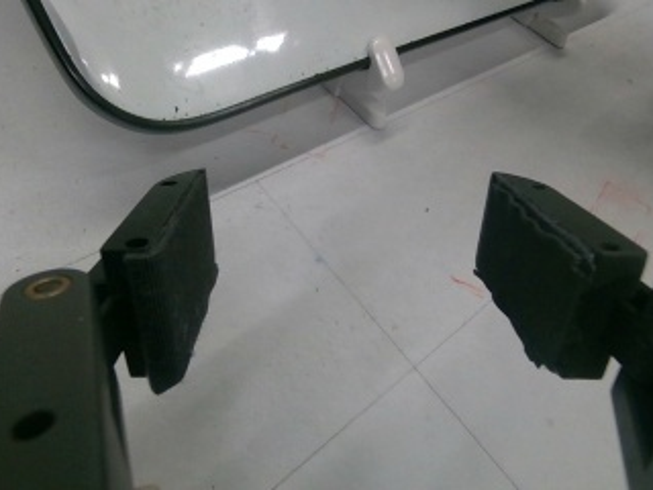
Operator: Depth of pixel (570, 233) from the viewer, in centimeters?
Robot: Maybe 7.9 centimeters.
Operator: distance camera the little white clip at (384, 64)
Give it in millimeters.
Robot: I'd say 187 millimeters.
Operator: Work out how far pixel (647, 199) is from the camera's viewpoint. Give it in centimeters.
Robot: Around 22.7 centimeters.
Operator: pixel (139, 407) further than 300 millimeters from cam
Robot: nope
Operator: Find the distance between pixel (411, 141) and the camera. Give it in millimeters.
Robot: Looks like 212 millimeters.
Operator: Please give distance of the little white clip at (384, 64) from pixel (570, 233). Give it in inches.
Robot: They're about 5.2 inches apart.
